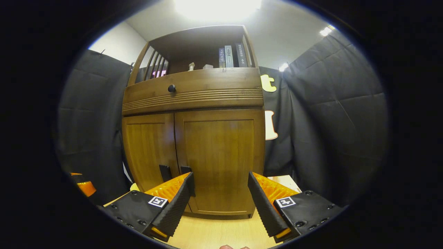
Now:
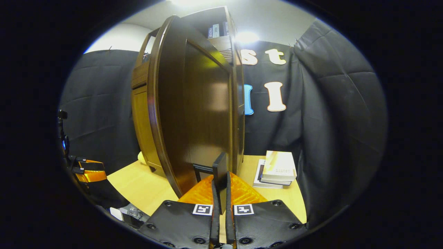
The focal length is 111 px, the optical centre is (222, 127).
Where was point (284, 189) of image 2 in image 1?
hidden
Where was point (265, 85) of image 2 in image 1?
hidden
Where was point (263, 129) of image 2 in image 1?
hidden
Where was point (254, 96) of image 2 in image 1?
hidden
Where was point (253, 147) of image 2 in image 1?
hidden
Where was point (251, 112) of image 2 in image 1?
hidden
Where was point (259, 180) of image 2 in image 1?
hidden
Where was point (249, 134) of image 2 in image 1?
hidden
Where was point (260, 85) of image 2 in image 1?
hidden
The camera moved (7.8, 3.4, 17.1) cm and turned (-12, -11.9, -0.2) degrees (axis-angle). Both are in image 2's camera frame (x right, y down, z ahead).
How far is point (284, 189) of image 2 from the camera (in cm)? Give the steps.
Same point in image 1: hidden, so can't triangulate
Depth by eye ≈ 39.8 cm
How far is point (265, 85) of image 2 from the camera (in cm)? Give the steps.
Same point in image 1: hidden, so can't triangulate
Depth by eye ≈ 87.2 cm
